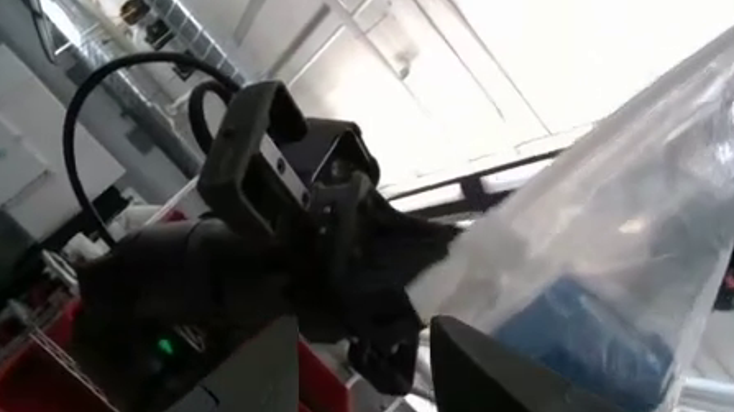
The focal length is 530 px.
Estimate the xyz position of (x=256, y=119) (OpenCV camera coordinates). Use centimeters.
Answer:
(-4.0, -3.1, 19.1)

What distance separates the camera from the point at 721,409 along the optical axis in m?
2.64

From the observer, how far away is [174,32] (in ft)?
13.50

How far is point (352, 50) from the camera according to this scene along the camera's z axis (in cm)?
323.2

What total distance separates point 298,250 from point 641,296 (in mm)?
126

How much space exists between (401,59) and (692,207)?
2.93m

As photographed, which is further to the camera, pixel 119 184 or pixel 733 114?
pixel 119 184

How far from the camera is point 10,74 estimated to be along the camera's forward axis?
4096mm

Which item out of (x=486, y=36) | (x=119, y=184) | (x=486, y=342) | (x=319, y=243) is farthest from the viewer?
(x=119, y=184)

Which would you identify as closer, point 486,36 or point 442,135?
point 486,36

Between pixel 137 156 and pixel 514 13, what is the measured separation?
347.4cm

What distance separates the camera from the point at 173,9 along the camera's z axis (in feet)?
12.68

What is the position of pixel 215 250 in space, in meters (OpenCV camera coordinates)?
(-0.071, 0.021, 0.244)

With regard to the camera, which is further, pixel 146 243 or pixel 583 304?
pixel 146 243

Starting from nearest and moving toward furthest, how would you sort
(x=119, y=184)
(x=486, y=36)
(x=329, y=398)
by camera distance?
(x=329, y=398) → (x=486, y=36) → (x=119, y=184)

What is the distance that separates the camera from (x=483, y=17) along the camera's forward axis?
2.43 meters

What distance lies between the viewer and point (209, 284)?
0.24m

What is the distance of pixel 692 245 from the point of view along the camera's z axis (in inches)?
7.02

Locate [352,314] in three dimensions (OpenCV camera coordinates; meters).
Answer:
(-0.007, 0.046, 0.222)

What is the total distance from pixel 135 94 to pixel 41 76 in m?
0.87

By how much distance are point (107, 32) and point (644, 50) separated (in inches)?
166.67

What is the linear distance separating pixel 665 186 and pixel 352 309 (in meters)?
0.12

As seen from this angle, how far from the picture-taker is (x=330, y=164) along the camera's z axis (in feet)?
0.89
